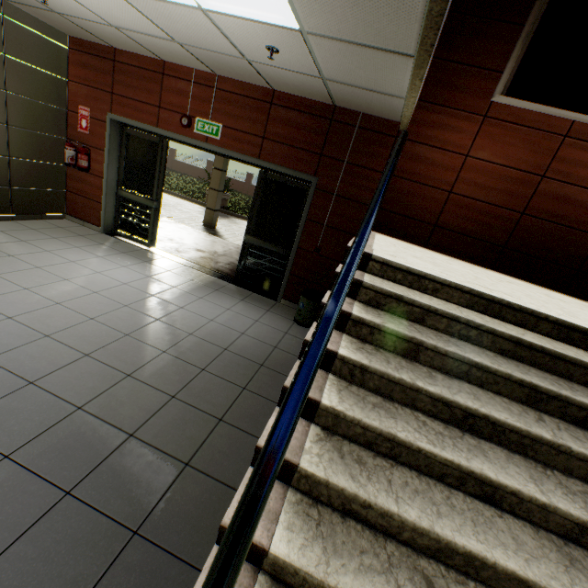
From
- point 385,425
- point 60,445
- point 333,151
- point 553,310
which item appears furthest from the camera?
point 333,151

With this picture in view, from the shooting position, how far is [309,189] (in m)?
5.05

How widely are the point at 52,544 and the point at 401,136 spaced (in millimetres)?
3393

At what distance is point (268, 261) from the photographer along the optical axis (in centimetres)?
562

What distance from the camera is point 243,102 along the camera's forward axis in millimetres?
4719

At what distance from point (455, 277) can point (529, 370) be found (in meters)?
0.94

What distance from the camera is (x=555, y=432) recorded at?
1730mm

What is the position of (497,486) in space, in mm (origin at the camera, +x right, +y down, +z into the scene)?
(1029, 974, 1487)

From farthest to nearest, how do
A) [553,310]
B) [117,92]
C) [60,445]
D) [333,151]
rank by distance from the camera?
1. [117,92]
2. [333,151]
3. [553,310]
4. [60,445]

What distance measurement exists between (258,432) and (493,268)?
408 cm

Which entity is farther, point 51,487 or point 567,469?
point 51,487

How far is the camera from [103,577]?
5.00 feet

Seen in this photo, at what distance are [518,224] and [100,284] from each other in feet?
19.8

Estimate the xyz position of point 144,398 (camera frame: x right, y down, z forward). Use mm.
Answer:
(-1336, 933, 2631)

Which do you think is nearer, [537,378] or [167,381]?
[537,378]

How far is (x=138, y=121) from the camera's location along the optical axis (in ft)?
17.4

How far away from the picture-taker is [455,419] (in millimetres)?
1787

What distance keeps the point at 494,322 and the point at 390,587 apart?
6.00 feet

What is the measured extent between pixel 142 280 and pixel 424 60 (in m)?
4.50

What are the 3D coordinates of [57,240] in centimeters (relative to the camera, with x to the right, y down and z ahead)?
(-418, -95, 520)

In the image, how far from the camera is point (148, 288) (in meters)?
4.55

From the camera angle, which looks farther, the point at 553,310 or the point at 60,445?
the point at 553,310

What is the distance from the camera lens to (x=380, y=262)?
2498 mm
